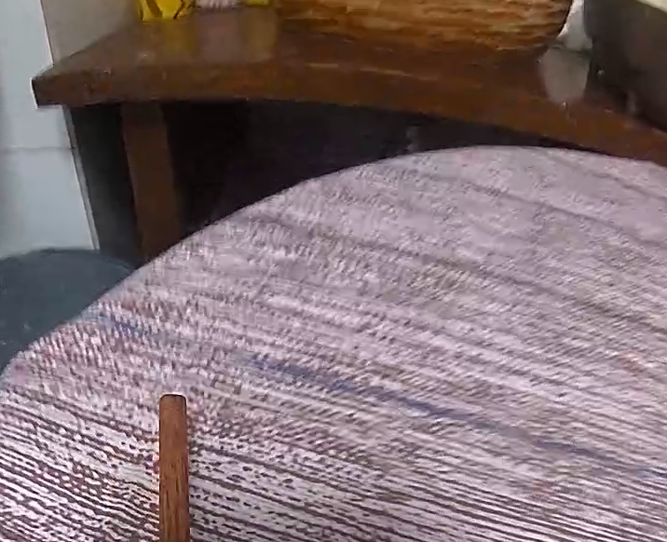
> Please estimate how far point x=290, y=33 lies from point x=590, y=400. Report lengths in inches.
Best guess: 21.9 inches.
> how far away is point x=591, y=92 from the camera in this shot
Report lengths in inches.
Somewhere near 22.1 inches.
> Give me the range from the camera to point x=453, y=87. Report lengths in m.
0.510 metres.
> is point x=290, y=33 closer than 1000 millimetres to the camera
Yes.
